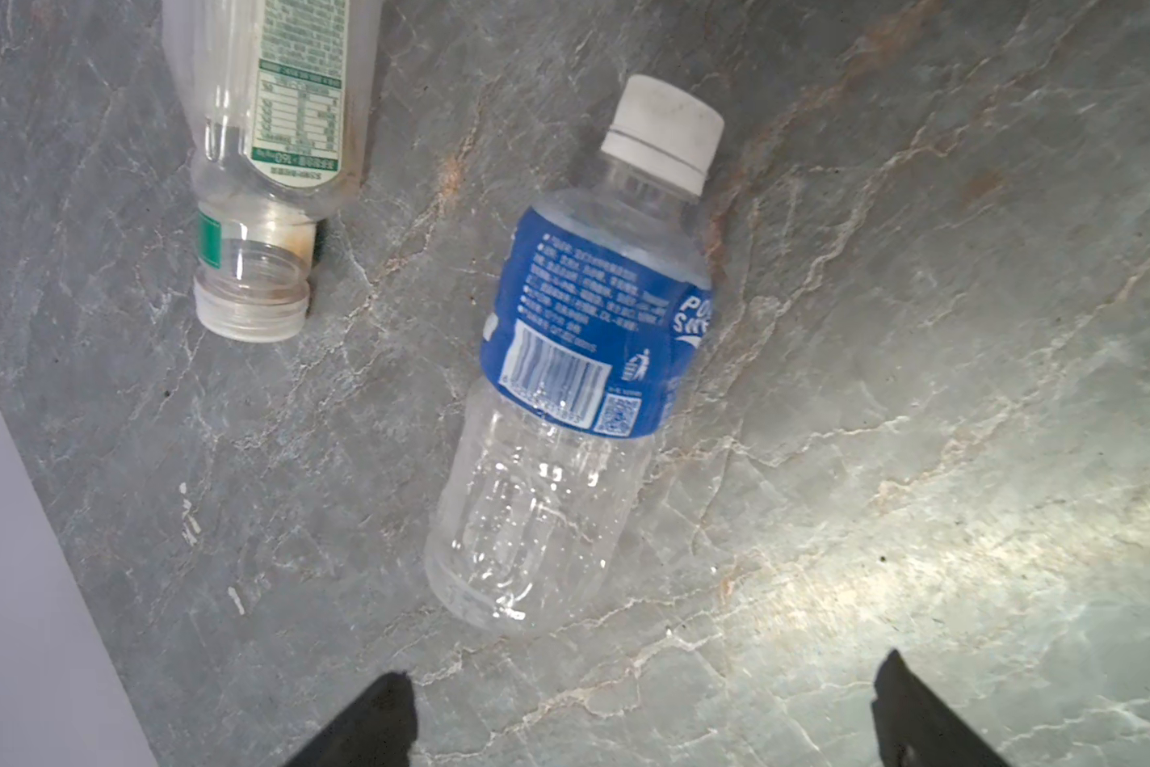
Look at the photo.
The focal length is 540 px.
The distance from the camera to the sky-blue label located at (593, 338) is 5.8 in.
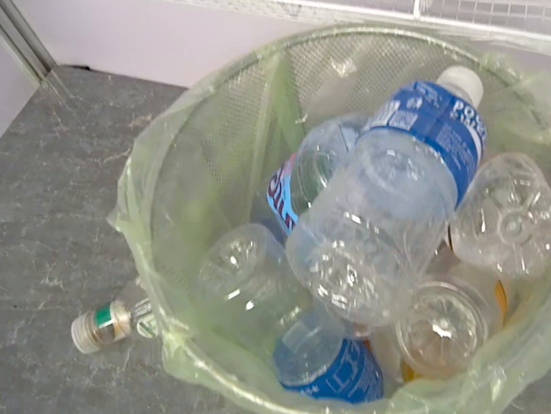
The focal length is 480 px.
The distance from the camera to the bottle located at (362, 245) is 8.2 in.
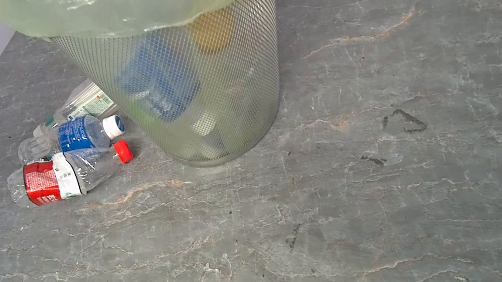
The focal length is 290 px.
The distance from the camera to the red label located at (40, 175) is 16.3 in.
